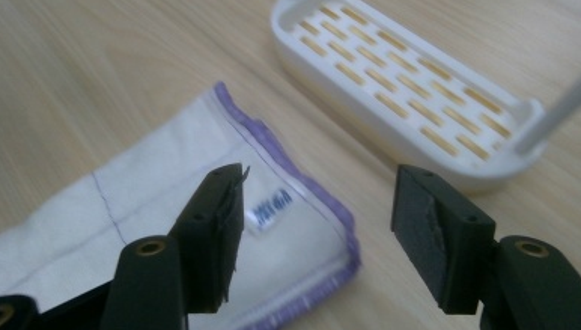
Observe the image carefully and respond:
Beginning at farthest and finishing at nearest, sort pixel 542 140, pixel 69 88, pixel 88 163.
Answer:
pixel 69 88
pixel 88 163
pixel 542 140

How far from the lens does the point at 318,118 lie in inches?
7.64

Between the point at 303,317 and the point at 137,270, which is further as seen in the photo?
the point at 303,317

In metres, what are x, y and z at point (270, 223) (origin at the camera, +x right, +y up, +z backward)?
(-0.010, -0.030, -0.168)

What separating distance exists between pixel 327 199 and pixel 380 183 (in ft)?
0.096

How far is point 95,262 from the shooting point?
0.556 feet

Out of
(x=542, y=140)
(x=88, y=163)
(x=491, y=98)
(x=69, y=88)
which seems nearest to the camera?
(x=542, y=140)

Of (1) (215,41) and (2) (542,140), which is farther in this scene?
(1) (215,41)

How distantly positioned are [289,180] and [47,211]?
140mm

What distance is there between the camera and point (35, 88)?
23.0cm

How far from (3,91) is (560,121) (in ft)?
1.078

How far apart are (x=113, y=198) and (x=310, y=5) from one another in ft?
0.553

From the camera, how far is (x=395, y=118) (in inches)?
6.31

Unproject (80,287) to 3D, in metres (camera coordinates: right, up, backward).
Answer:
(-0.106, -0.062, -0.164)

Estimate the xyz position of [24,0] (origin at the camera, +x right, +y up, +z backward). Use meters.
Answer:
(-0.227, 0.140, -0.276)

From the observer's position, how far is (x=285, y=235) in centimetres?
16.5

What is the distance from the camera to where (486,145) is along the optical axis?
162 mm

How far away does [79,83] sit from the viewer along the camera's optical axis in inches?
8.97

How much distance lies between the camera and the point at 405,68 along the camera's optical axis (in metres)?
0.188

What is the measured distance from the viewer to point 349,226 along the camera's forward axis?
16.3 cm

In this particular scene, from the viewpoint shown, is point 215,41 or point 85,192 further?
point 215,41

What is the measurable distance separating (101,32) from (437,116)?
0.247 m
